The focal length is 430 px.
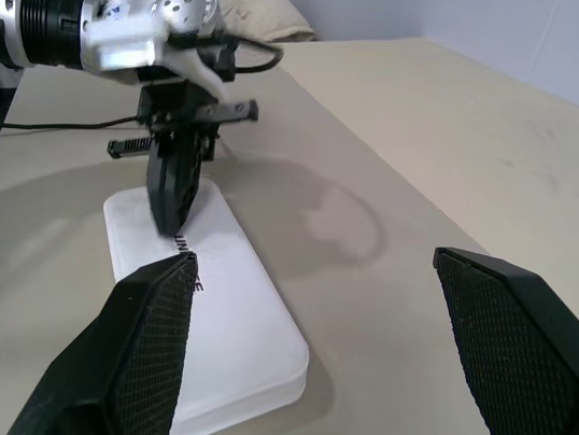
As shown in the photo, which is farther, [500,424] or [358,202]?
[358,202]

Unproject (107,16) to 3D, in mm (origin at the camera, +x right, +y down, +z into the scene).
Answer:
(-104, -114, 240)

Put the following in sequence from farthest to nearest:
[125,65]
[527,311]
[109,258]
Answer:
1. [109,258]
2. [125,65]
3. [527,311]

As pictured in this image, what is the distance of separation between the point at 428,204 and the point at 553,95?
44.1cm

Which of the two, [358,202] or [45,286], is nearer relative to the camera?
[45,286]

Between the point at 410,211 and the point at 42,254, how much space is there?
0.300 meters

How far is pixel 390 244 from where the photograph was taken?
33.9 cm

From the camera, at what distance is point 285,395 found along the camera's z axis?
218 millimetres

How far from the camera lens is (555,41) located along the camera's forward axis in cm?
66.4

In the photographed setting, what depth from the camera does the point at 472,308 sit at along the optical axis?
0.281 ft

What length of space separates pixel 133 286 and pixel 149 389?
0.060ft

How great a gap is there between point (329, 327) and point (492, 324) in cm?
19.5

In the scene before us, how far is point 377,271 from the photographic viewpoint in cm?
31.1

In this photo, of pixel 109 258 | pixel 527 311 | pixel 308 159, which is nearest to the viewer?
pixel 527 311

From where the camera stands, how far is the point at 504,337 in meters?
0.074

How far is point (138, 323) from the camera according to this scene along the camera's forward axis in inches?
2.65

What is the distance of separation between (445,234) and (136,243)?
0.805 ft

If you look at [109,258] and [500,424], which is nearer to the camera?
[500,424]

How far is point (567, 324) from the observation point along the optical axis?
0.217 ft

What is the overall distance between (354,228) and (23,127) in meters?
0.371

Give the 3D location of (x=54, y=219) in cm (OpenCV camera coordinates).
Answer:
(-19.0, 0.1, 33.7)

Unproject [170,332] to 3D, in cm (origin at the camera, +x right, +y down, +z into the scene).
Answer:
(-2.3, 2.2, 8.2)

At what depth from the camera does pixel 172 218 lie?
11.24 inches
